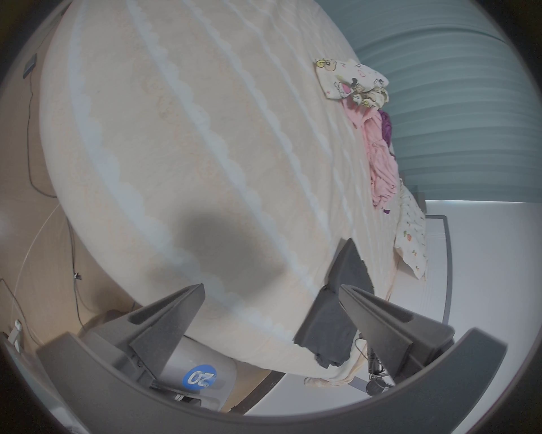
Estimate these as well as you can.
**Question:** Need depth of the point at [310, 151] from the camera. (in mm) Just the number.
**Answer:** 187

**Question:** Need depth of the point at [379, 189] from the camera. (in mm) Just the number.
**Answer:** 362

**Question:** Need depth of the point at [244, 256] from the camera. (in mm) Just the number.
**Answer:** 129

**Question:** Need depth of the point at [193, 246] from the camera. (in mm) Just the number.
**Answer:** 100

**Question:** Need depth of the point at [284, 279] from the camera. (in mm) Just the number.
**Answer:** 162

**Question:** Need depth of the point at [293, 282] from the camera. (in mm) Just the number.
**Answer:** 172

